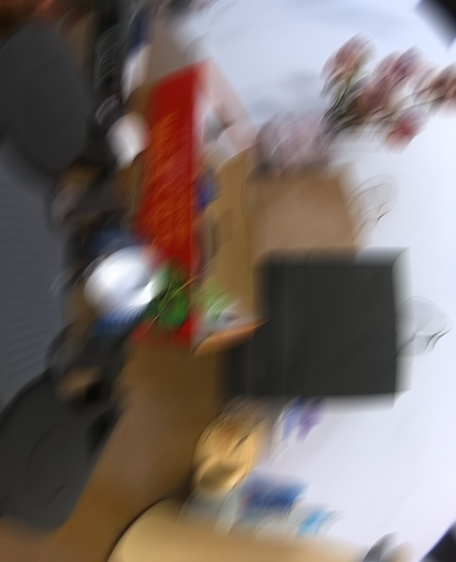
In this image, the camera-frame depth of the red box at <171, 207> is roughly 23 cm.
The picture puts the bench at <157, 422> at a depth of 26 cm.
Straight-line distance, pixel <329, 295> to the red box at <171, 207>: 31 cm.
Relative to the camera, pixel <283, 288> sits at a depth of 43 cm.
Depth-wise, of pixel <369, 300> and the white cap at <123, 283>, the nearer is the white cap at <123, 283>.
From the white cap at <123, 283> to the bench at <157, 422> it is 20 cm.
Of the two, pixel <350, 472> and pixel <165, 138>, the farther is pixel <350, 472>.
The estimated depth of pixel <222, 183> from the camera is 46 cm.
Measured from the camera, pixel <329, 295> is 40 cm away.
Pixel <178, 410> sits 30 cm from the camera.
